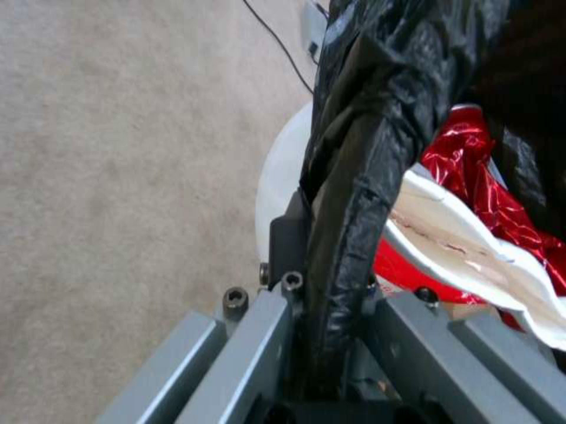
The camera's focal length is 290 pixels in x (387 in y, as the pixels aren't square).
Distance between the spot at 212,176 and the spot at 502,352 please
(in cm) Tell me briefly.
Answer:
~62.6 cm
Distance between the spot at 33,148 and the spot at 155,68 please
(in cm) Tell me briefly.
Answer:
~30.2 cm
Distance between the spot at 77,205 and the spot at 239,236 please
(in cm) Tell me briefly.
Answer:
~29.4 cm
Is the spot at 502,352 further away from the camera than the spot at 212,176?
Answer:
no
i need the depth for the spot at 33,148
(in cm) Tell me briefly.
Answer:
Roughly 47.3 cm.
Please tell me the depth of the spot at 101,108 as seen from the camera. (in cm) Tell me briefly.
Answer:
57.0 cm or so.
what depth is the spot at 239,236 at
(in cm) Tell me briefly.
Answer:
Depth: 62.5 cm.
